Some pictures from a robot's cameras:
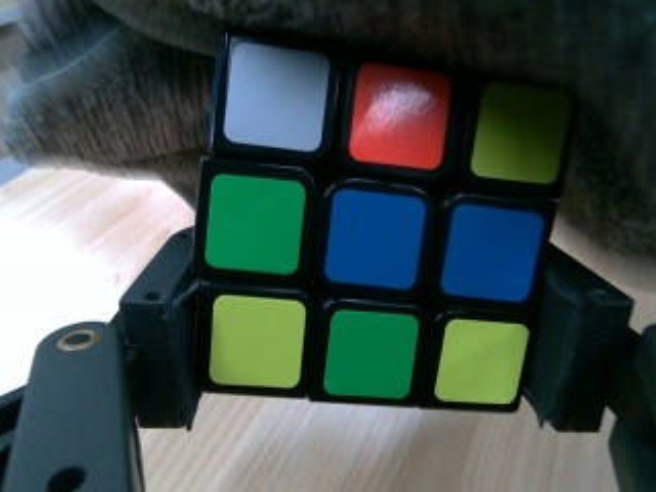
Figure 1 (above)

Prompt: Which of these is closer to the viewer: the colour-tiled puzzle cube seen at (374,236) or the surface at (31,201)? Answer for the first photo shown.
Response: The colour-tiled puzzle cube seen at (374,236)

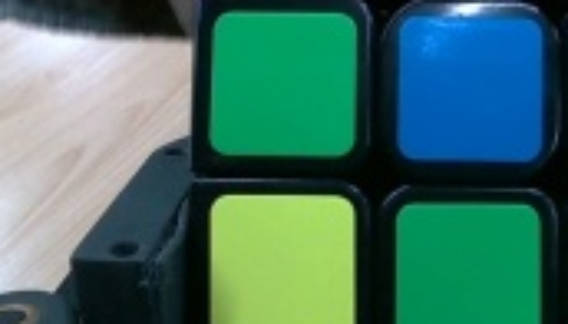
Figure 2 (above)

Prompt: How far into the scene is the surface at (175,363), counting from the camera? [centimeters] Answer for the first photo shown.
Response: 7.2 centimetres

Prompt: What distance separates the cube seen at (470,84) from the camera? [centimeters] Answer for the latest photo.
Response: 7.9 centimetres

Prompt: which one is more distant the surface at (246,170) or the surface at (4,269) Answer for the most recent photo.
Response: The surface at (4,269)

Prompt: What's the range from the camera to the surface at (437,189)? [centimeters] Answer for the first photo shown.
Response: 7.8 centimetres

